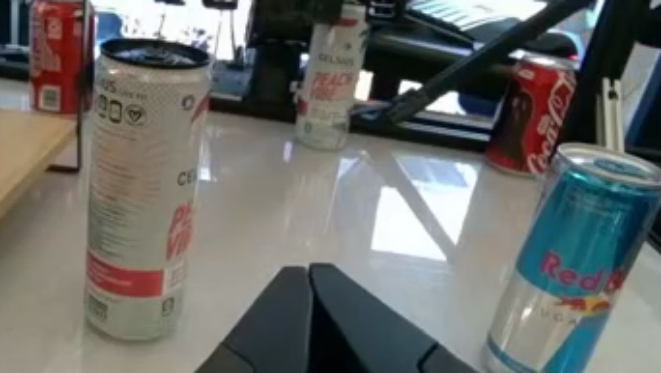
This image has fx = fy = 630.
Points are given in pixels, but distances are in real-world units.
Q: Length of the straight line joining pixel (600,87) and pixel (188,78)?
A: Roughly 61.2 cm.
Q: For this photo, is pixel (33,151) or pixel (287,234) closer to the camera?
A: Pixel (33,151).
Q: ok so pixel (188,78) and pixel (478,304), which one is further away from the camera in this shot
A: Pixel (478,304).
Q: Compute the depth of pixel (600,87) in camera coordinates.
A: Roughly 76.4 cm.
Q: When you look at this photo, can you tell me which of the two, pixel (234,294) or pixel (223,366), is positioned farther away from the camera that took it?
A: Pixel (234,294).
